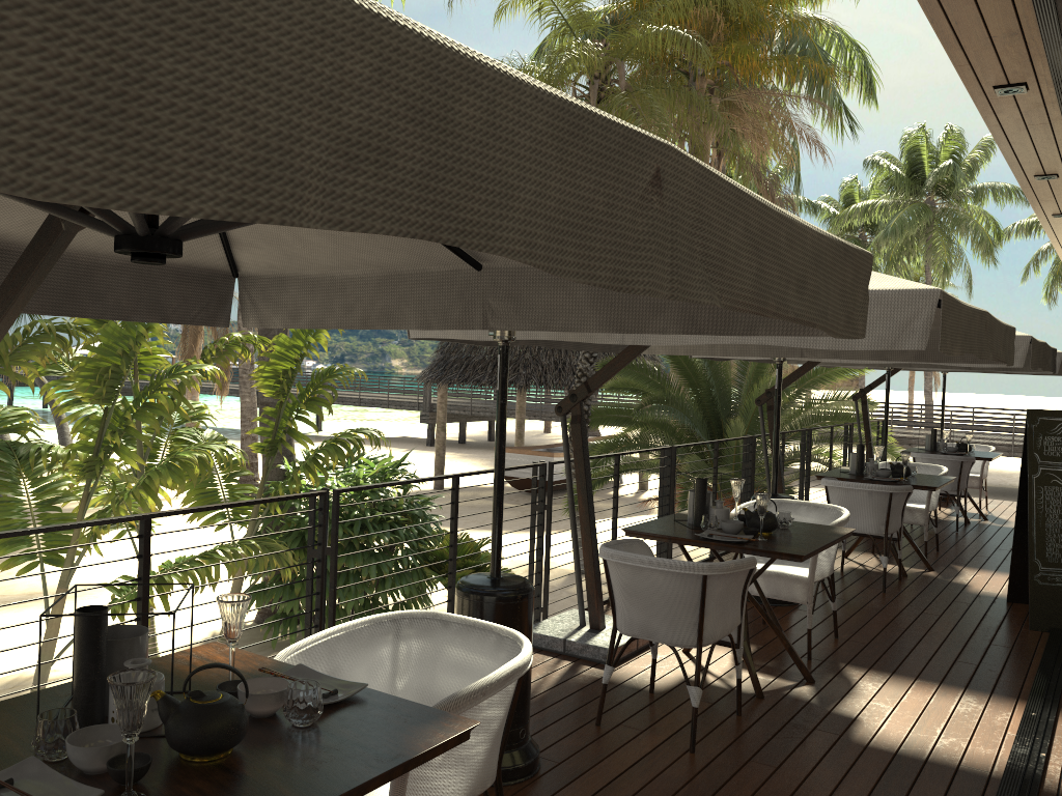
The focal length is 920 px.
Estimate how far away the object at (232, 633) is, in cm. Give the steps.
Endpoints: (220, 594), (233, 664)
Physical size ≈ 17.1 cm
Size in the image = √((233 - 220)² + (664 - 594)²) = 71 px
Depth = focal length · physical size / size in the image = 920 · 17.1 / 71 = 221.6 cm
